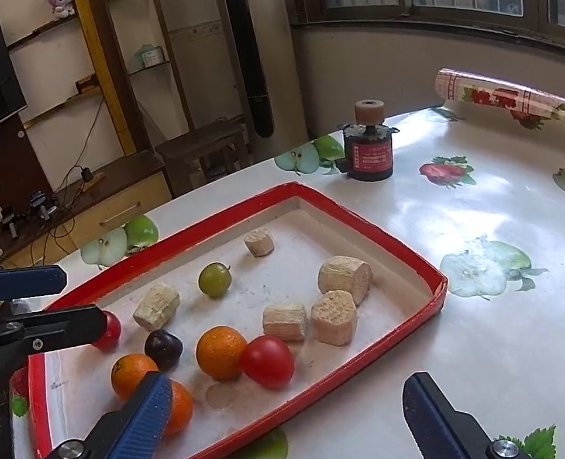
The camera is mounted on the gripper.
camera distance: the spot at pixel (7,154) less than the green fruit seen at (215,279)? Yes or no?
No.
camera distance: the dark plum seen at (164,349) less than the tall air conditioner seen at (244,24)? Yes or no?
Yes.
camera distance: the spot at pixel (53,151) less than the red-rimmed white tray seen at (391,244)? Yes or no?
No.
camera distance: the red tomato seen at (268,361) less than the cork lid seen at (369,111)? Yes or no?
Yes.
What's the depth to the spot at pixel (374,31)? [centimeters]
Maybe 152.4 cm.
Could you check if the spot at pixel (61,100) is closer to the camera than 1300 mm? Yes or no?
No.
